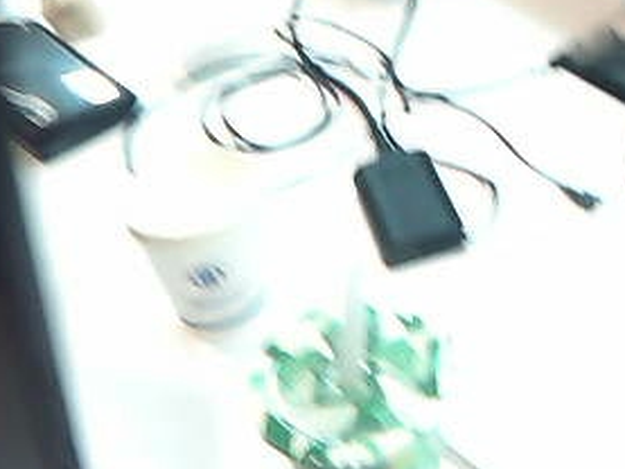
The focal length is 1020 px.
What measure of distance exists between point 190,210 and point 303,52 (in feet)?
0.948

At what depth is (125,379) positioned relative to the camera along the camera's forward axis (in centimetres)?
62.0

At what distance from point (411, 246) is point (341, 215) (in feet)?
0.241

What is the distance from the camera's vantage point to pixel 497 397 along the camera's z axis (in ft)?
1.802

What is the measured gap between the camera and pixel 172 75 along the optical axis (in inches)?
33.30

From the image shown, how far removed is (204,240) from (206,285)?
3.6 cm

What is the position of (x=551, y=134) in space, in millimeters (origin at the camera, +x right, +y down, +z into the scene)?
(168, -70, 711)

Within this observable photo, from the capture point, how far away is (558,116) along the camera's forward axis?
725 millimetres

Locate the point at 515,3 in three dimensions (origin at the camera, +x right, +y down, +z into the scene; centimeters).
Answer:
(17.1, -19.6, 84.9)

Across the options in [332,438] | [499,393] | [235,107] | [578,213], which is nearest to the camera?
[332,438]

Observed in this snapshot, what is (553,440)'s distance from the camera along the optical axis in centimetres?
52.4

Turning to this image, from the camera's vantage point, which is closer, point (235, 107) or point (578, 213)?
point (578, 213)

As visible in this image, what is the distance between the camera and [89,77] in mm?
823

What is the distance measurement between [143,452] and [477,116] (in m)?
0.326

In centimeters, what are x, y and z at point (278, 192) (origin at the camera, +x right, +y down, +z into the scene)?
(-2.3, -2.9, 71.6)

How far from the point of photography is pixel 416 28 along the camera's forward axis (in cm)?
84.6

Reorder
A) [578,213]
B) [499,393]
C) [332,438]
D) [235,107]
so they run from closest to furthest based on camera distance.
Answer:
1. [332,438]
2. [499,393]
3. [578,213]
4. [235,107]

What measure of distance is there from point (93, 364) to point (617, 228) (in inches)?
12.56

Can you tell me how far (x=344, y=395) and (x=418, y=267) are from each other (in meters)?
0.193

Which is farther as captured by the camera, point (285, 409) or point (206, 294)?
point (206, 294)

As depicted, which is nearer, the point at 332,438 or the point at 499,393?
the point at 332,438

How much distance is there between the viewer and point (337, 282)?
644 millimetres

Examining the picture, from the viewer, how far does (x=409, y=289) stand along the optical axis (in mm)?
627
